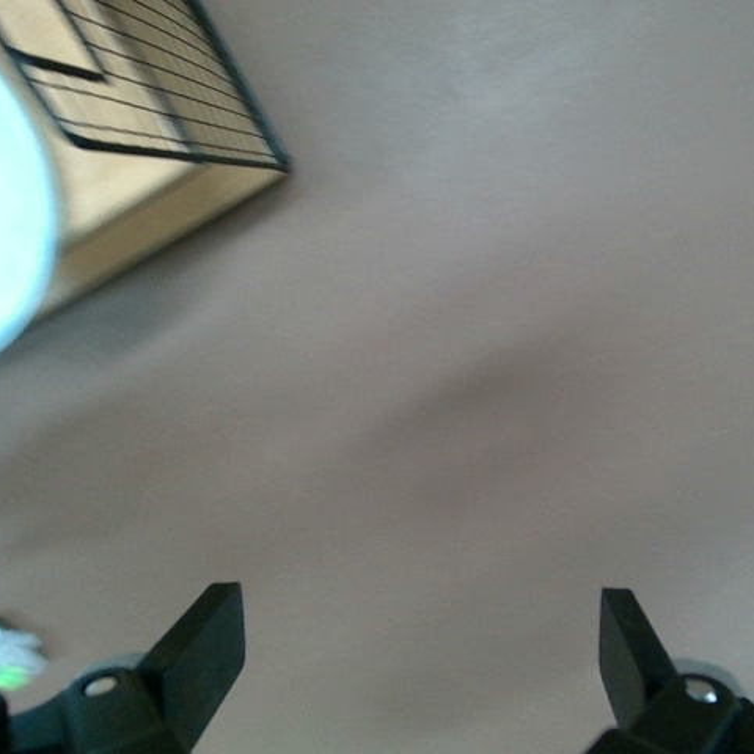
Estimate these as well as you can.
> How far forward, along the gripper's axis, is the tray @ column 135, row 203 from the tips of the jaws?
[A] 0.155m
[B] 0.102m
[A] 0.155m
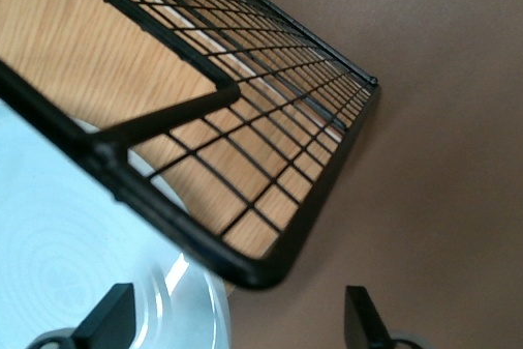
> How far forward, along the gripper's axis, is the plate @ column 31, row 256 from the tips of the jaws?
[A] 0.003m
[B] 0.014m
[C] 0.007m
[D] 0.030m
[D] 0.030m
